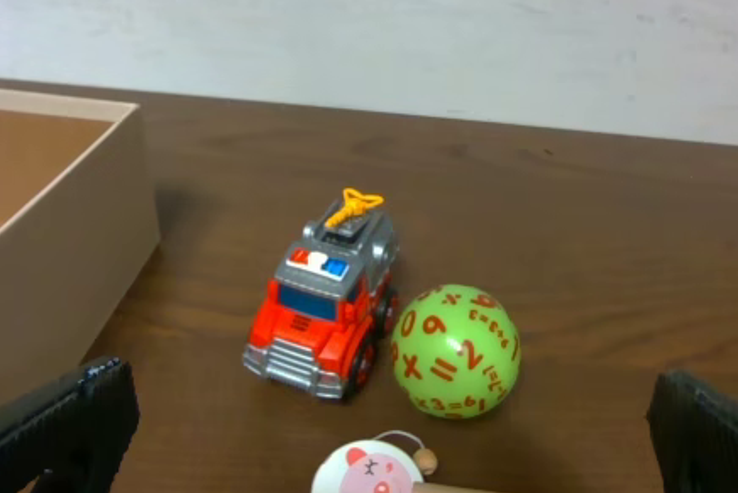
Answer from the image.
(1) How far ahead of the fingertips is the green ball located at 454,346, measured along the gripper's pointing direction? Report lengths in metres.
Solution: approximately 0.130 m
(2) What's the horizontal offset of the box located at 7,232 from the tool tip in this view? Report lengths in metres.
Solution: left by 0.155 m
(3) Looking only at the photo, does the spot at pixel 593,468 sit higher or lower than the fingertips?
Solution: lower
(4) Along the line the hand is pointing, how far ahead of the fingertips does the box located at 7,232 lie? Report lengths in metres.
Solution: approximately 0.124 m
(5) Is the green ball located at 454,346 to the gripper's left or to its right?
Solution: right
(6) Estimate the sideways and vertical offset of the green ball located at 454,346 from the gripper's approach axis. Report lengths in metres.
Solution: right by 0.030 m / down by 0.090 m
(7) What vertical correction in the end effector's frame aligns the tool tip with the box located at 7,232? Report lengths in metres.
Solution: down by 0.030 m
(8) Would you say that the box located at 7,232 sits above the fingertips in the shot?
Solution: yes
